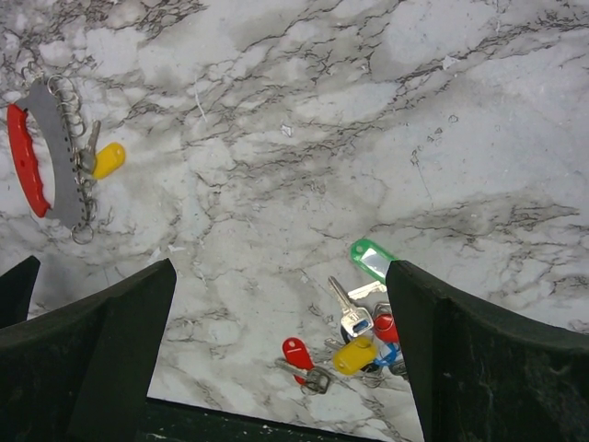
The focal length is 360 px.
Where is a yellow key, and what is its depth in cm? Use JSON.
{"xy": [359, 352], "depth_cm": 29.6}
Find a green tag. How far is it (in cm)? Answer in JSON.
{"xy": [366, 253], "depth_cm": 28.5}
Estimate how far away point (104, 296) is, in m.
0.101
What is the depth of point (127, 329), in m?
0.106
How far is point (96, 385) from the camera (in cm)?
8.9
